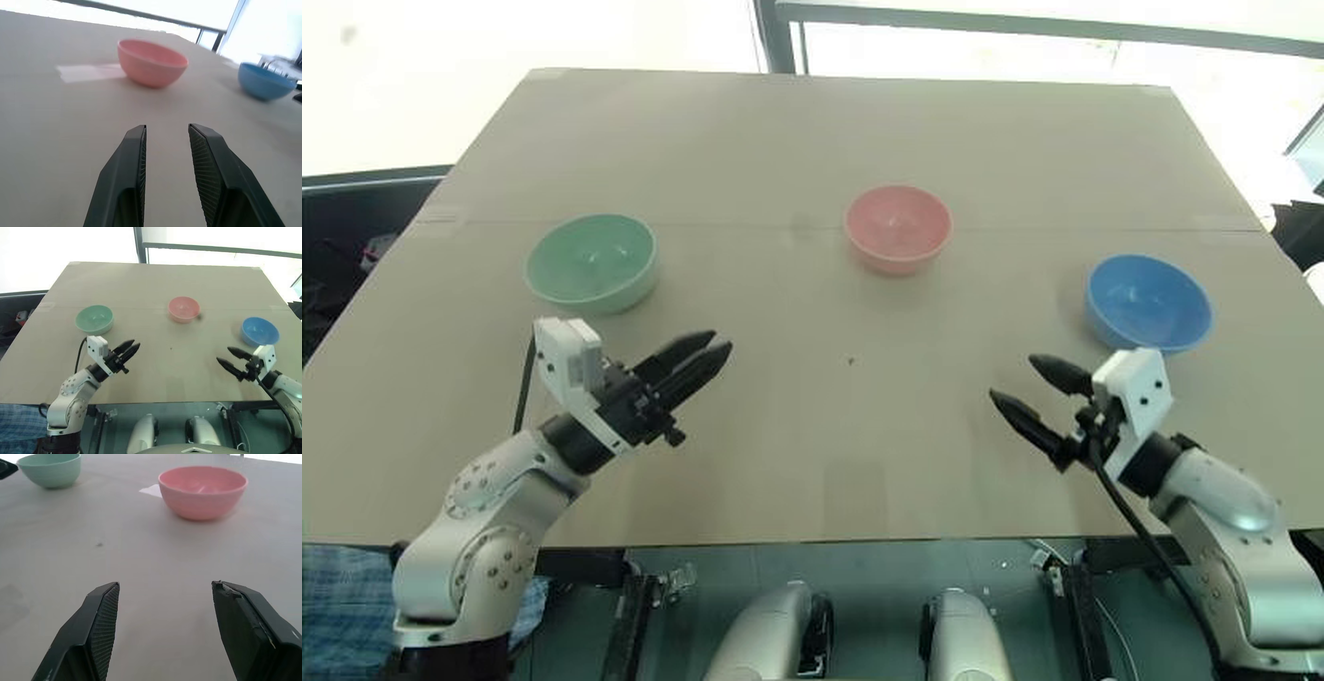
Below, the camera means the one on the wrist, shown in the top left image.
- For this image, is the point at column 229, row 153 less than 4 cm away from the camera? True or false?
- false
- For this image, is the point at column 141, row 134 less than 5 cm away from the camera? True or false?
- false
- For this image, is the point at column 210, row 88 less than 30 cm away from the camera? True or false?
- false
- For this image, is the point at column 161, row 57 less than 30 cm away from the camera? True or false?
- false
